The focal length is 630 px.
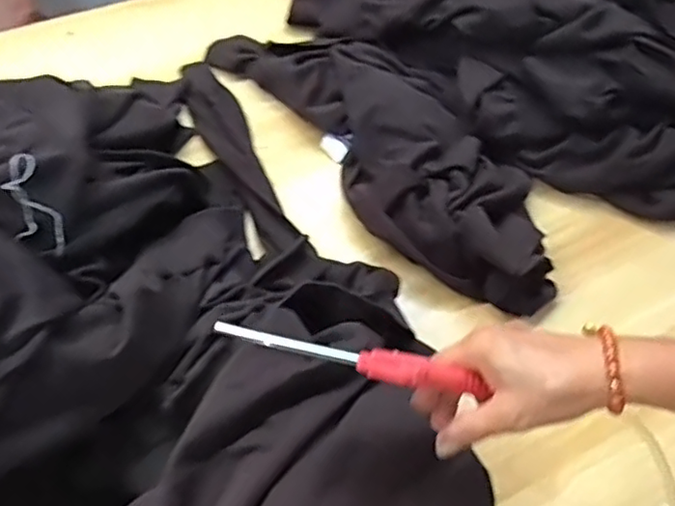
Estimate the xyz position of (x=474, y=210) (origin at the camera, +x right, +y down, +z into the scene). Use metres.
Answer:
(0.148, -0.046, 0.687)

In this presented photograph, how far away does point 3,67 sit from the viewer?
89.0cm

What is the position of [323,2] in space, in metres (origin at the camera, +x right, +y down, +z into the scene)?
(-0.021, -0.366, 0.924)

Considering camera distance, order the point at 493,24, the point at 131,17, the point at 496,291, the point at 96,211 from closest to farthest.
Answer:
the point at 96,211, the point at 496,291, the point at 493,24, the point at 131,17

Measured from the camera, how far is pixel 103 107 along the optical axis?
0.616 m

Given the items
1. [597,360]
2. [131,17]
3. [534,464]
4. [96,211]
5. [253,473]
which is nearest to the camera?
[597,360]

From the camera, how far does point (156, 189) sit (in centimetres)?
59.2

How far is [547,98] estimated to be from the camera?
79.2cm

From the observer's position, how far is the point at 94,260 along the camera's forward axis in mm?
534

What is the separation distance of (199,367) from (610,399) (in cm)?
29.9

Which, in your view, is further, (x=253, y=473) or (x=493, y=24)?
(x=493, y=24)

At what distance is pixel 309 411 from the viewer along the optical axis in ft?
1.557

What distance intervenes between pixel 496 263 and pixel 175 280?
332mm

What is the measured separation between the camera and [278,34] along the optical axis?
3.136ft

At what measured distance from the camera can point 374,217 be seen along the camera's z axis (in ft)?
2.380

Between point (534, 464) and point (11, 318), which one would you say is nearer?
point (11, 318)

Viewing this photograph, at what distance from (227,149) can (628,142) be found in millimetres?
496

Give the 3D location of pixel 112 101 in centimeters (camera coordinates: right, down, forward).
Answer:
(-22.9, -15.4, 63.9)

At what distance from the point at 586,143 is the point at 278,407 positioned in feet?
1.726

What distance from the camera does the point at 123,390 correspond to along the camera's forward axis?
51.3 centimetres

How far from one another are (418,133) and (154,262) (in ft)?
1.198

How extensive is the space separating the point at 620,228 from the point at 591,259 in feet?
0.213

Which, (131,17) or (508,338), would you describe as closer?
(508,338)
